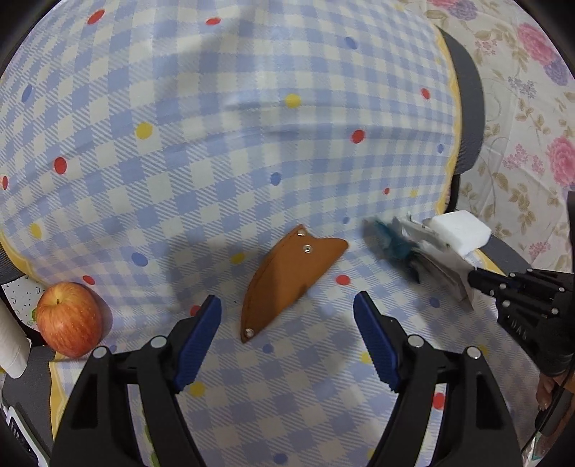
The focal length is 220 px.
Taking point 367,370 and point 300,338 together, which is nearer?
point 367,370

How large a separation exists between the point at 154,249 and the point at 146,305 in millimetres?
76

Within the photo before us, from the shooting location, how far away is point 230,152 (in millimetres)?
145

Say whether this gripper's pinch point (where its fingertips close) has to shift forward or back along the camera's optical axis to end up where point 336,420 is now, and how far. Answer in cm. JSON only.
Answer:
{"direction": "back", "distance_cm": 2.0}

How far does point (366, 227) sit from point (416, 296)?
10.6cm

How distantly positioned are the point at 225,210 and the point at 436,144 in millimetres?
276

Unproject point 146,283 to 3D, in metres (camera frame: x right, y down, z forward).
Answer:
(-0.125, 0.037, 0.166)

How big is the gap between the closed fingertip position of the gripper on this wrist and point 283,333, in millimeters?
60

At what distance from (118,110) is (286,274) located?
18.6 cm

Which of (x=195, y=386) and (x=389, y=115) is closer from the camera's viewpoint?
(x=195, y=386)

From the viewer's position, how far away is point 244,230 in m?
0.188

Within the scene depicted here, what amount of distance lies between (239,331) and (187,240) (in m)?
0.088

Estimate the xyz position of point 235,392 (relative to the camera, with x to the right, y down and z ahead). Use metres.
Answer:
(-0.035, 0.104, 0.125)

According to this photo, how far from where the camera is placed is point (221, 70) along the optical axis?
110mm

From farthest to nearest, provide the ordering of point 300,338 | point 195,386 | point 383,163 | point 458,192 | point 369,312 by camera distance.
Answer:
point 458,192, point 383,163, point 300,338, point 195,386, point 369,312

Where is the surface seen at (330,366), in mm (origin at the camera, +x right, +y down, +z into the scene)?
(33, 92, 143)

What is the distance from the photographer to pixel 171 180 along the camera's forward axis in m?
0.128

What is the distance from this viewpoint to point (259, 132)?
14.9 cm

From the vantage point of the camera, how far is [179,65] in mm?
89

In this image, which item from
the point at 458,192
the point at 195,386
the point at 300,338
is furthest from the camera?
the point at 458,192

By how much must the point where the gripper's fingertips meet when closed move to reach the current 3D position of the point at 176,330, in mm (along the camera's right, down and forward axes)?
(-46, 2, -50)

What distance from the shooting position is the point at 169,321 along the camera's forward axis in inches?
7.44

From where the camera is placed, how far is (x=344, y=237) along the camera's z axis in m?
0.256

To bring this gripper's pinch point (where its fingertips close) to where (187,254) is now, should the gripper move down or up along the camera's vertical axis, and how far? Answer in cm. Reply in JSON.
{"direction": "up", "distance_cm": 2.5}

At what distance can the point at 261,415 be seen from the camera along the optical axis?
11.2 centimetres

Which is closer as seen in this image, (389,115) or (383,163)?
(389,115)

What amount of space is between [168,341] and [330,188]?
0.626ft
